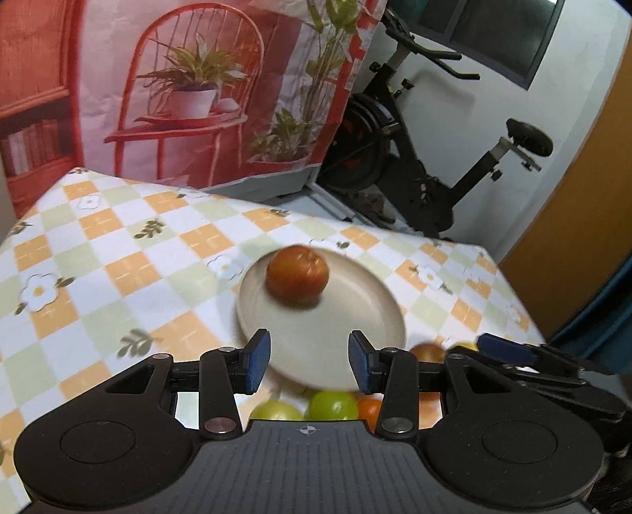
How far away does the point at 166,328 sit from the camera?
0.272 meters

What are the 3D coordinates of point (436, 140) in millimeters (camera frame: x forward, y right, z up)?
(1355, 610, 588)

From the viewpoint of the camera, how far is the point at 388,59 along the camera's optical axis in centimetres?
114.4

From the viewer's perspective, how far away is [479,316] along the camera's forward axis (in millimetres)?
444

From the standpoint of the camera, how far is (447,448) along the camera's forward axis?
48 millimetres

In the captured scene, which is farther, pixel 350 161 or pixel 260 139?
pixel 350 161

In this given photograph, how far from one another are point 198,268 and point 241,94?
2.297 feet

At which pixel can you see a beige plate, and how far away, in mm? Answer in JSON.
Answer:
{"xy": [355, 316], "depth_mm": 362}

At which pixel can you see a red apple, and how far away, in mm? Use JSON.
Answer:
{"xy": [297, 274], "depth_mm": 321}

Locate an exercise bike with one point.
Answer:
(411, 156)

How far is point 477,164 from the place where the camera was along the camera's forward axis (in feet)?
3.396

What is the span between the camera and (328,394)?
0.776 feet

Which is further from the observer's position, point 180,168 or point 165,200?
point 180,168

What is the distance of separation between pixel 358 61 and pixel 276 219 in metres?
0.984

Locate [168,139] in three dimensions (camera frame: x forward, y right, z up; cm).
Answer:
(72.3, -40.9, 33.2)

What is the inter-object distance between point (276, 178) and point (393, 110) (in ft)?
1.968

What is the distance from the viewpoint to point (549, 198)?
2.227 ft

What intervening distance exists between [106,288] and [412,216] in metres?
1.277

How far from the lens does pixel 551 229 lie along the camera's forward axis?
0.696 metres

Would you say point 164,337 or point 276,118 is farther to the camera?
point 276,118
